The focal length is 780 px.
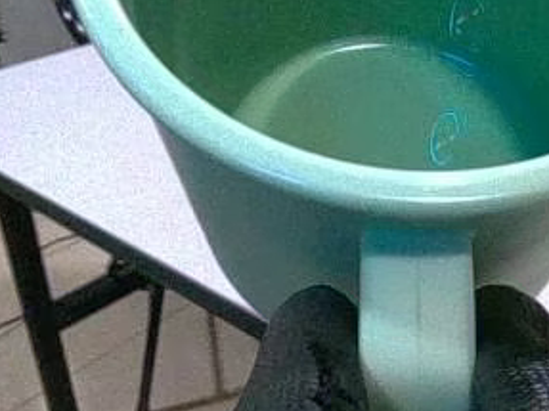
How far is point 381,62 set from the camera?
0.159 m

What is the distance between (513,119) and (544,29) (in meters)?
0.020

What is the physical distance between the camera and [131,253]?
0.435 meters

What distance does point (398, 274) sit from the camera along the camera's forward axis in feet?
0.244

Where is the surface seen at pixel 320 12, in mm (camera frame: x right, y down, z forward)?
(9, -38, 154)

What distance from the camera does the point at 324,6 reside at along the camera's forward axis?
153mm

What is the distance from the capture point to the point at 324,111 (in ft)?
0.519

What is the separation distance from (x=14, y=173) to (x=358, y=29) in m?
0.415

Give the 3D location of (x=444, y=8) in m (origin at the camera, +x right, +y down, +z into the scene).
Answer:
(0.033, -0.038, 0.150)

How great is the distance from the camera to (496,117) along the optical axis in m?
0.151

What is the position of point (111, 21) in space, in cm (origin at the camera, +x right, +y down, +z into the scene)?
(-1.6, -1.9, 8.2)

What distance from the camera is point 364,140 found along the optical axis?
0.155 meters

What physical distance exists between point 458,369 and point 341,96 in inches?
3.71

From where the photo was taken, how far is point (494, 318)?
0.078 metres

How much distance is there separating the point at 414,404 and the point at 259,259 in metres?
0.032

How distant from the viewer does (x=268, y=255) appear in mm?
94

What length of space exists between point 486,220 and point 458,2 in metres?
0.088
